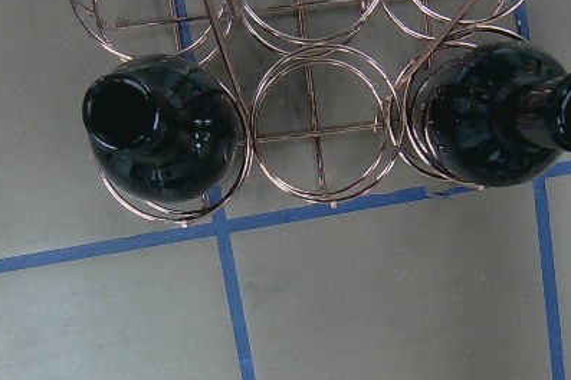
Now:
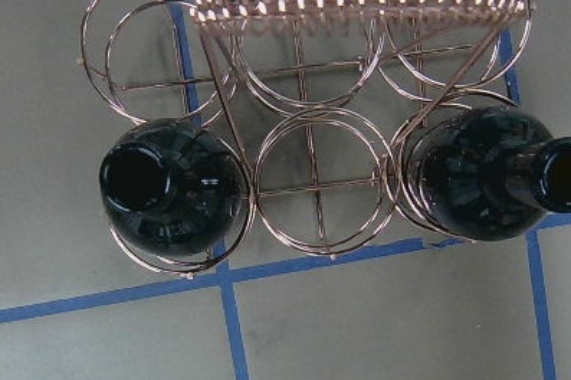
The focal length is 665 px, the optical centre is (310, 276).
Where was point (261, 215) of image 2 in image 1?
[258, 161]
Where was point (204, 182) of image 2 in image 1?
[198, 122]
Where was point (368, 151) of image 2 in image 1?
[371, 94]
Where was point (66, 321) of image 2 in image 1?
[59, 272]
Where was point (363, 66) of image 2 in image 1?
[365, 3]
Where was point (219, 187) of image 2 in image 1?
[213, 128]
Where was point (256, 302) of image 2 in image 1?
[254, 253]
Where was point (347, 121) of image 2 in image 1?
[349, 60]
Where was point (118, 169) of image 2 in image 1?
[102, 102]
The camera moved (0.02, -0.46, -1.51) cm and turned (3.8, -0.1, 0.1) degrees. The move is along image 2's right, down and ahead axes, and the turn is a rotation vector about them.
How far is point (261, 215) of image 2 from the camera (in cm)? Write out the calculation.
In image 1: (258, 161)
Lens distortion: small
Corrected for the turn = (258, 161) rotated by (-3.8, 0.1, -0.1) degrees = (259, 206)
Disparity in y = 206 - 215 = -9 px, too small to triangulate
Depth: about 49.1 cm
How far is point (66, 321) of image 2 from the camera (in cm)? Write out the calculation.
In image 1: (59, 272)
Lens distortion: small
Corrected for the turn = (59, 272) rotated by (-3.8, 0.1, -0.1) degrees = (60, 317)
Disparity in x = 60 - 66 = -6 px, too small to triangulate
Depth: about 50.2 cm
